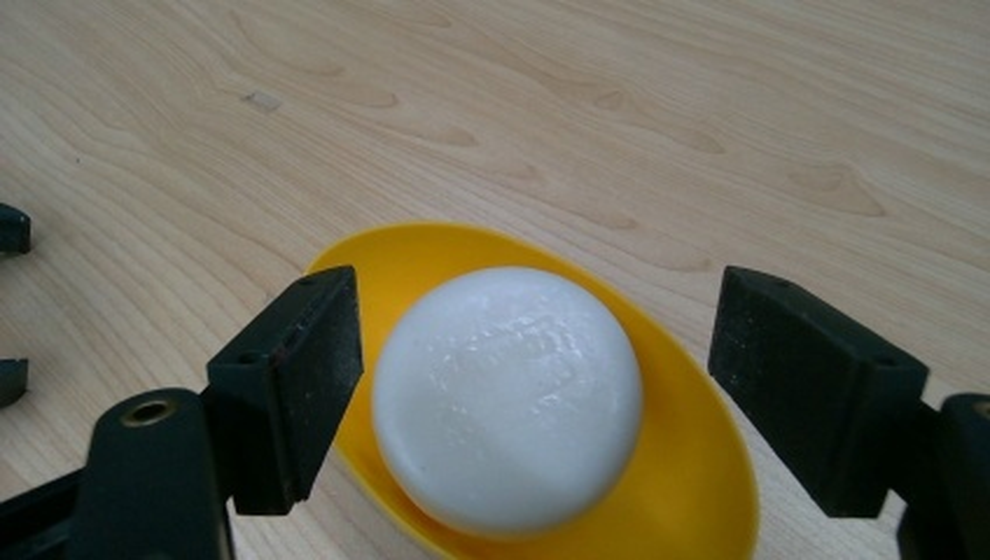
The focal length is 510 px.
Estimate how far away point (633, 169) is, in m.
0.222
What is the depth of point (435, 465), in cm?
10.8
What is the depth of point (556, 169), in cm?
22.5
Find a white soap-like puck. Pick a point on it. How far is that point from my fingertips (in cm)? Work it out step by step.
Where the fingertips would meet: pixel (534, 309), depth ≈ 11.2 cm
White soap-like puck: pixel (507, 402), depth ≈ 11.2 cm
Forward = object depth - fingertip depth = 11.2 - 11.2 = 0.0 cm
Right of the fingertips ≈ -0.6 cm
Down from the fingertips ≈ 2.0 cm
Distance = √(forward² + right² + down²) = √(0.0² + (-0.6)² + 2.0²) = 2.1 cm
